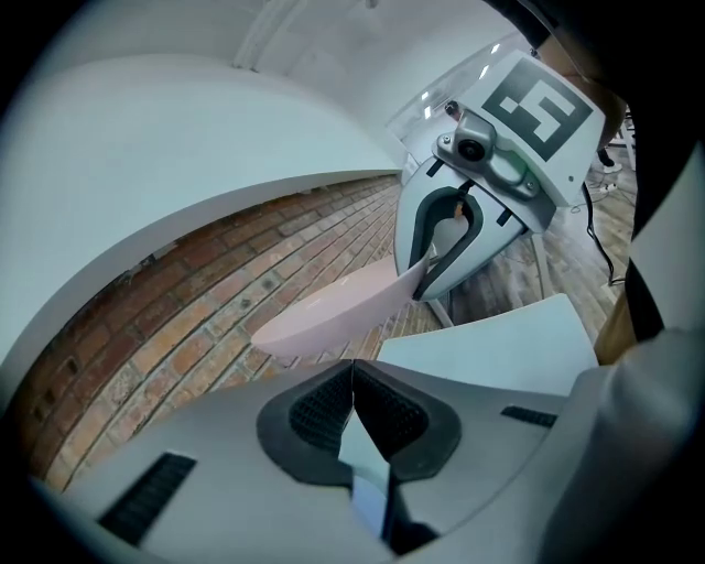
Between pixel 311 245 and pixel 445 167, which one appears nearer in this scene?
pixel 445 167

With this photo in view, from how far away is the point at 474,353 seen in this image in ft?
1.209

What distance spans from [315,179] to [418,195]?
0.724 metres

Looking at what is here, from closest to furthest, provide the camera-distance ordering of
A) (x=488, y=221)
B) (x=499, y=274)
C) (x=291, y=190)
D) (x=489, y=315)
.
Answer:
(x=488, y=221) < (x=291, y=190) < (x=489, y=315) < (x=499, y=274)

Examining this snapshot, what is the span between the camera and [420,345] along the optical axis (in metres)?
0.532

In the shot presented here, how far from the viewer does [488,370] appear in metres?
0.301

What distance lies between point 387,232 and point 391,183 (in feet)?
4.159

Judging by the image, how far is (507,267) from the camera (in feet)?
4.723

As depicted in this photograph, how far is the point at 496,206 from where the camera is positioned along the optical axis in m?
0.095

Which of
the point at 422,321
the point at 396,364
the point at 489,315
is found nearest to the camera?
the point at 396,364

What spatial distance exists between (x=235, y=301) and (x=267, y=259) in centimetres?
17.6

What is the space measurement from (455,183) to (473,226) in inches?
1.44

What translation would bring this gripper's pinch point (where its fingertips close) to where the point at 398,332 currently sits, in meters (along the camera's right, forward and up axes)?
(0.225, 0.721, -0.244)

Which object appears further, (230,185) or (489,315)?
(489,315)

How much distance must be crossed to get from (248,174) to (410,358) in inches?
31.06

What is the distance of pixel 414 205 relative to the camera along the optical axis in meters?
0.128

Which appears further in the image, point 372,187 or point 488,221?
point 372,187

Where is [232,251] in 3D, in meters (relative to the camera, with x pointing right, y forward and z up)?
(-0.375, 0.446, 0.075)

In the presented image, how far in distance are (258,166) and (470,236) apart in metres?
0.623

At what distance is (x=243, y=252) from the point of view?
0.471 meters

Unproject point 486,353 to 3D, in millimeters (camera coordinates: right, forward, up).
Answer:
(345, 342, -202)

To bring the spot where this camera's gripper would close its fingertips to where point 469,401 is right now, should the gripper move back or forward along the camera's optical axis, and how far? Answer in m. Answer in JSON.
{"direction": "back", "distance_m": 0.065}

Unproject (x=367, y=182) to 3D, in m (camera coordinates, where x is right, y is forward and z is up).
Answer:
(0.127, 1.444, 0.884)

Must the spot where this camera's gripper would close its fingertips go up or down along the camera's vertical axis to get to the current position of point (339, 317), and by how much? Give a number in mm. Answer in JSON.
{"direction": "up", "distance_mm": 26}

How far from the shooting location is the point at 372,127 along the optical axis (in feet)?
7.604

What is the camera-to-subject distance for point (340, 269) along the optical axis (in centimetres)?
73.9

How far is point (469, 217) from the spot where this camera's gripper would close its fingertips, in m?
0.133
